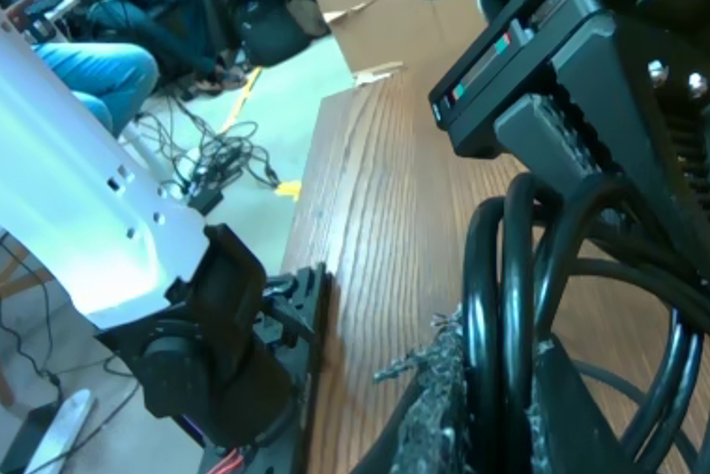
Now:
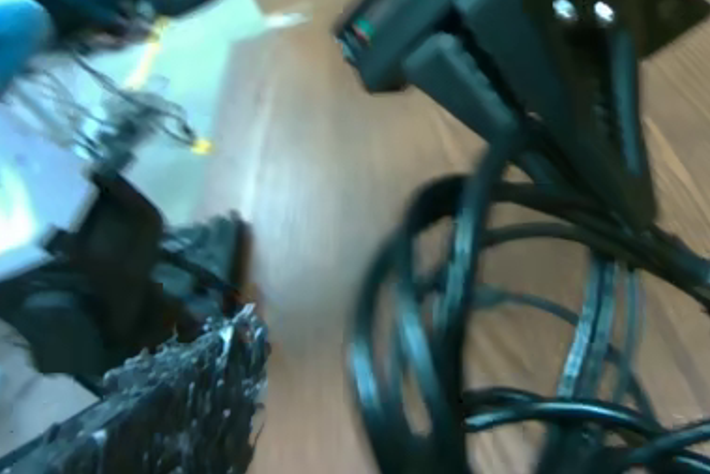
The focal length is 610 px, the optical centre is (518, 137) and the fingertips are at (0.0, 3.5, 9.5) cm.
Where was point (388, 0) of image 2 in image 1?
[484, 66]
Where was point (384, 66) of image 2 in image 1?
[475, 129]
